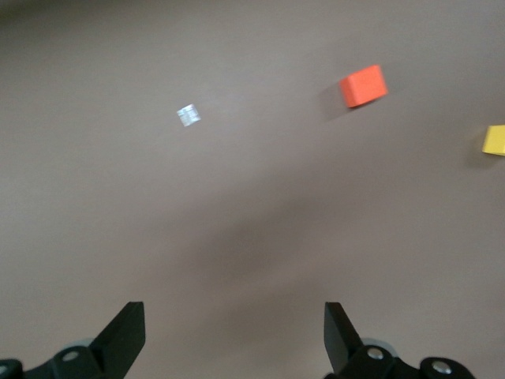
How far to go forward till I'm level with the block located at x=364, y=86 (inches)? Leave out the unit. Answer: 13.3
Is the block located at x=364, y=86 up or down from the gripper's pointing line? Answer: up
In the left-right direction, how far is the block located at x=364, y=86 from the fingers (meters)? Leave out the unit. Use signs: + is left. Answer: -0.183
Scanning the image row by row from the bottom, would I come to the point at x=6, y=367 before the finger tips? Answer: yes
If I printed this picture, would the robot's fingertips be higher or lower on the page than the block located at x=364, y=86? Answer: lower
